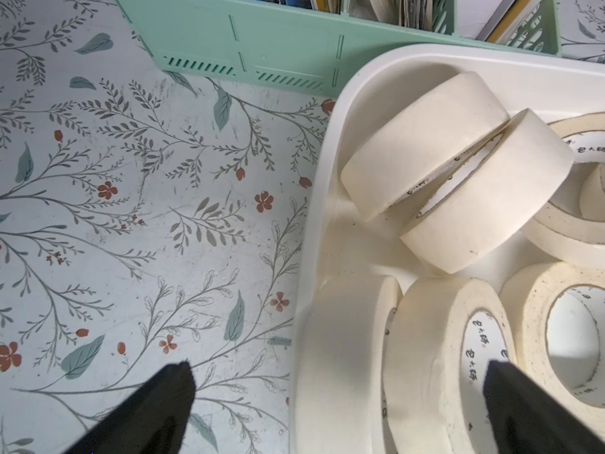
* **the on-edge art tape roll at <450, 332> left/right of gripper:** right
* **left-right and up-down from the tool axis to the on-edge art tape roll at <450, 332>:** right 6cm and down 5cm
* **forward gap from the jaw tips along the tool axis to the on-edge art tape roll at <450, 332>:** 6cm
